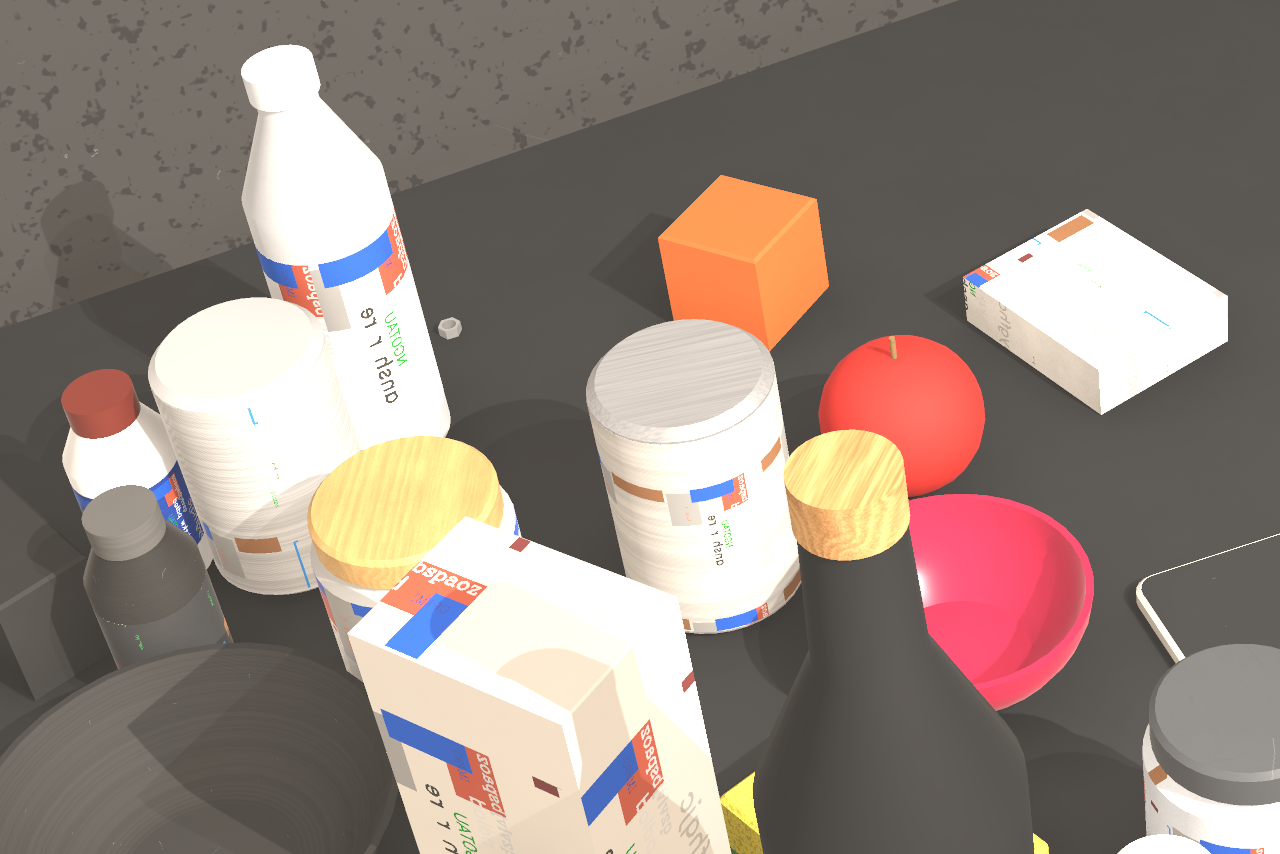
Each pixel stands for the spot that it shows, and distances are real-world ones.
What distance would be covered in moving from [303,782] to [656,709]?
0.741 feet

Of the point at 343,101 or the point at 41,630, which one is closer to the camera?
the point at 41,630

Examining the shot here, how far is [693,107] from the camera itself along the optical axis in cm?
131.9

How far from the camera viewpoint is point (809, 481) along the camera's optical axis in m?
0.62

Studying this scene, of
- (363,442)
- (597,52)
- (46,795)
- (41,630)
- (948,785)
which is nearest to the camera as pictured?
(948,785)

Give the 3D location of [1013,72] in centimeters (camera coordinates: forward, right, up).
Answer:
(129.6, 19.2, 18.2)

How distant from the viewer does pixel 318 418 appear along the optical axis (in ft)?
3.39

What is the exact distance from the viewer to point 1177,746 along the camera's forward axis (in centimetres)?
79.3

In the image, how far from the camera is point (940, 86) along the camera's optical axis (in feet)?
4.25

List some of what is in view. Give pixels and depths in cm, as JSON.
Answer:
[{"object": "box", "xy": [1096, 310], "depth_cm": 109.4}, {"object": "cube", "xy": [745, 258], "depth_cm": 112.1}]

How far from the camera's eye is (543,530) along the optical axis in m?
1.08

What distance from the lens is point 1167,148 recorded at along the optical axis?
4.013 ft

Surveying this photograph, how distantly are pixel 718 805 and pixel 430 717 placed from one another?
0.366 feet

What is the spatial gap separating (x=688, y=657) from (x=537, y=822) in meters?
0.07

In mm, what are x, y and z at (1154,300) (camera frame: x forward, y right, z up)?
(1093, 223, 55)

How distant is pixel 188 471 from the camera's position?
1.04 metres

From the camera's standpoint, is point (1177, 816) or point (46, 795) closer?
point (1177, 816)

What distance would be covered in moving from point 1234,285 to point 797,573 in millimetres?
264
